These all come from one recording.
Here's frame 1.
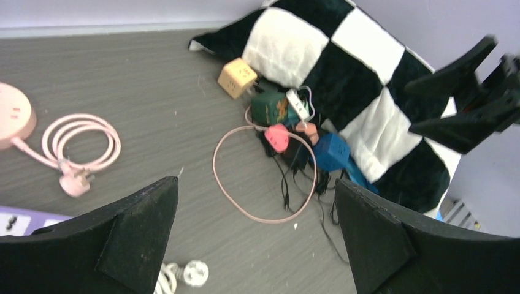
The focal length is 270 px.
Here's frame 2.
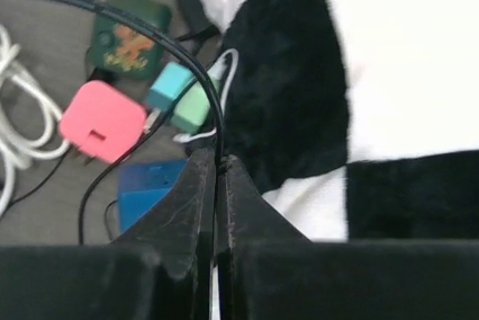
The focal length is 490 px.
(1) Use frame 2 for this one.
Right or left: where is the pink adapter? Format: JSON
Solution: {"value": "left"}
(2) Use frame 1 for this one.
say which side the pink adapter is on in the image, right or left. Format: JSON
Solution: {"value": "left"}
